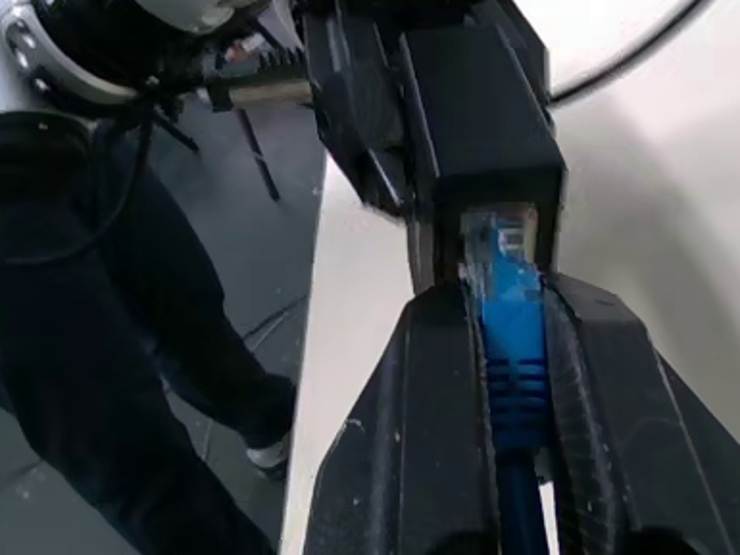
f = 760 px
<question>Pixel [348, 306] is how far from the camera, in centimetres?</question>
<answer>32.1 cm.</answer>
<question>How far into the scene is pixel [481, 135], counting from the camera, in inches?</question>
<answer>4.3 in.</answer>
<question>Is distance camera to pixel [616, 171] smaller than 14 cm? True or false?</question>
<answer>False.</answer>
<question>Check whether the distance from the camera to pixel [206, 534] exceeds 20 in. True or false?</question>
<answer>True.</answer>
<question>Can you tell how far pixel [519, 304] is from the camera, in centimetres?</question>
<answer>8.7 cm.</answer>
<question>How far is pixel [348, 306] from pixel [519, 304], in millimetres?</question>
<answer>235 mm.</answer>
